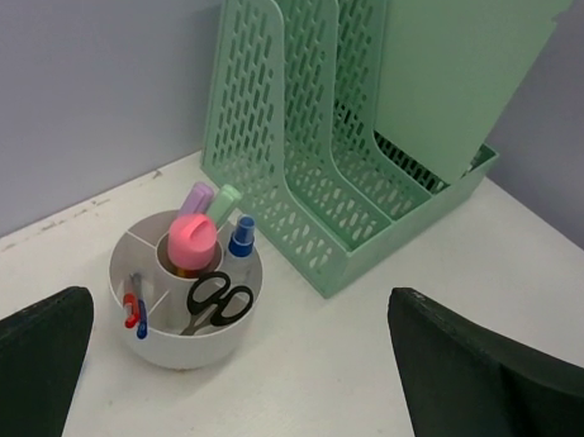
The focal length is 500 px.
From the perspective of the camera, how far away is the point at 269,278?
1.947 feet

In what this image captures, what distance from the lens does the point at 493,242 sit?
0.725 meters

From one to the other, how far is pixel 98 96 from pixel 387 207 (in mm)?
390

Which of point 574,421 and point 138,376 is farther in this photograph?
point 138,376

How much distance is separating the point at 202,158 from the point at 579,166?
556 millimetres

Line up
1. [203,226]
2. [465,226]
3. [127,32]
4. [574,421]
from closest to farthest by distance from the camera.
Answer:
[574,421], [203,226], [127,32], [465,226]

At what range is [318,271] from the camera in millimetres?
581

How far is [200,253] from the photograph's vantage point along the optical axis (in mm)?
416

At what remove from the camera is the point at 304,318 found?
1.866ft

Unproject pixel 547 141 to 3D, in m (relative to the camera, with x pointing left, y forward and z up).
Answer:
(-0.388, 0.782, 0.117)

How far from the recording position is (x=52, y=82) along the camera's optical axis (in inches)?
18.38

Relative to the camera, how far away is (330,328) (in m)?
0.568

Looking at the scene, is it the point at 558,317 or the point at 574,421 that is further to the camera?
the point at 558,317

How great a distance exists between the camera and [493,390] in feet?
0.280

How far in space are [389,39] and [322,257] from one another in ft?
0.872

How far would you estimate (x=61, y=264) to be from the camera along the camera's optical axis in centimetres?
53.6

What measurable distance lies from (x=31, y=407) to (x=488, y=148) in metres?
0.721

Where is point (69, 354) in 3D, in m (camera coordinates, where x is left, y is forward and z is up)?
(0.060, 0.128, -0.037)

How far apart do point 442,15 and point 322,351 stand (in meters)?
0.379

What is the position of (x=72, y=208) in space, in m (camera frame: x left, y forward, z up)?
(0.268, 0.589, 0.013)

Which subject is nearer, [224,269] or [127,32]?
[224,269]

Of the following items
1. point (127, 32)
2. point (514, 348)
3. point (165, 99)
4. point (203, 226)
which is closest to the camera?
point (514, 348)

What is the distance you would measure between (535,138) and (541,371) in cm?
79.8
